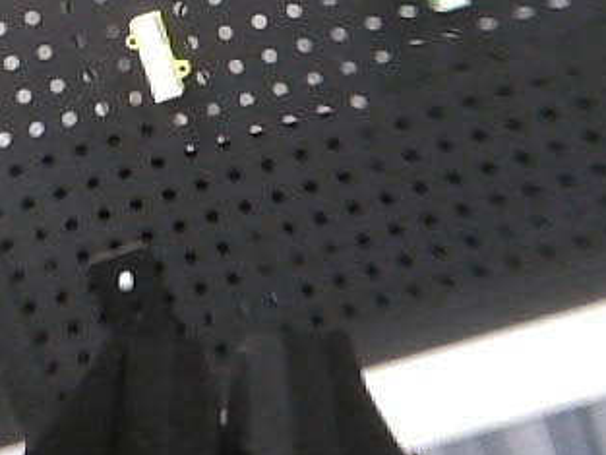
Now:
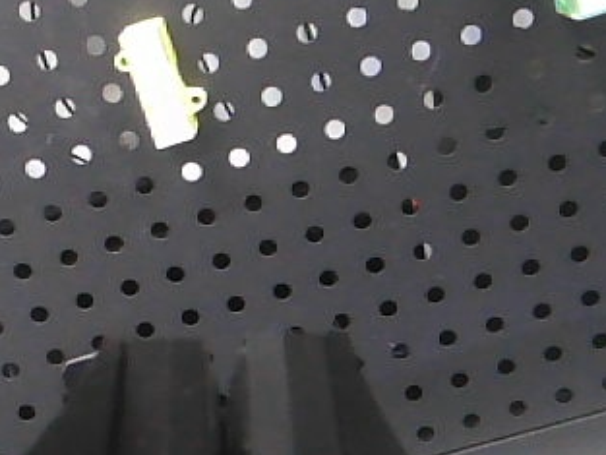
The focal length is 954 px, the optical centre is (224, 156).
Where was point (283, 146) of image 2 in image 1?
[244, 101]
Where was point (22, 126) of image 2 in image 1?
[60, 88]
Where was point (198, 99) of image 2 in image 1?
[184, 68]
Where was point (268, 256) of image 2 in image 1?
[234, 181]
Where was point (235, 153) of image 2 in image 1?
[210, 106]
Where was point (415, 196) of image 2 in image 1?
[337, 136]
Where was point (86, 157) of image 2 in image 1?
[105, 110]
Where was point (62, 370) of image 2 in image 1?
[88, 267]
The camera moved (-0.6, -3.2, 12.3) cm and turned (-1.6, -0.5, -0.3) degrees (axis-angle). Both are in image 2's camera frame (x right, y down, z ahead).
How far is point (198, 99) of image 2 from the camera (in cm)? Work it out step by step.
In image 1: (184, 68)
Lens distortion: small
With the camera's turn undone = (184, 68) rotated by (1.6, 0.5, 0.3) degrees = (193, 41)
Disparity in y = 41 − 99 = -58 px
Pixels from centre = 41 − 156 = -115 px
Depth = (focal length × move down − pixels from centre × move ahead) / disparity = (954 × (-3.2) − (-115) × 12.3) / (-58) = (-3052.8 − (-1414.5)) / (-58) = -1638.3 / (-58) = 28.2 cm
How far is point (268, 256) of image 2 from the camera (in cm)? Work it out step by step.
In image 1: (234, 181)
Lens distortion: small
With the camera's turn undone = (234, 181) rotated by (1.6, 0.5, 0.3) degrees = (242, 154)
Disparity in y = 154 − 256 = -102 px
Pixels from centre = 154 − 156 = -2 px
Depth = (focal length × move down − pixels from centre × move ahead) / disparity = (954 × (-3.2) − (-2) × 12.3) / (-102) = (-3052.8 − (-24.6)) / (-102) = -3028.2 / (-102) = 29.7 cm
